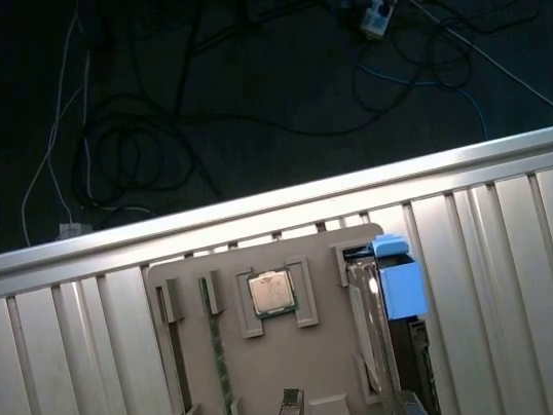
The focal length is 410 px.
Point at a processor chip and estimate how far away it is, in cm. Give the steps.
Position in the image: (270, 288)
Opposite edges: (267, 271), (277, 313)
Apparent size = sqrt((277 - 267)^2 + (313 - 271)^2) = 43 px
Physical size: about 3.6 cm
Distance from the camera = focal length * physical size / apparent size = 410 * 3.6 / 43 = 34.3 cm
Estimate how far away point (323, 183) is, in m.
0.37
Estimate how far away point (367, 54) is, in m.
1.22
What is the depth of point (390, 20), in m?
1.22
